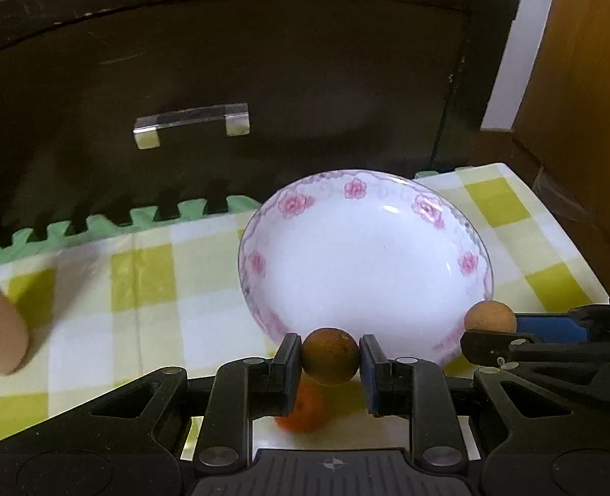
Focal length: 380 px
farther-by pixel (x=483, y=157) vs pixel (x=227, y=137):
59 centimetres
farther-by pixel (x=225, y=133) vs pixel (x=476, y=347):
11 centimetres
farther-by pixel (x=183, y=131) vs pixel (x=167, y=412):
20 centimetres
distance camera to pixel (x=397, y=370):
11 centimetres
true distance pixel (x=167, y=412) to pixel (x=397, y=370):
7 centimetres
measured distance pixel (x=227, y=137) to pixel (x=483, y=157):
81 centimetres
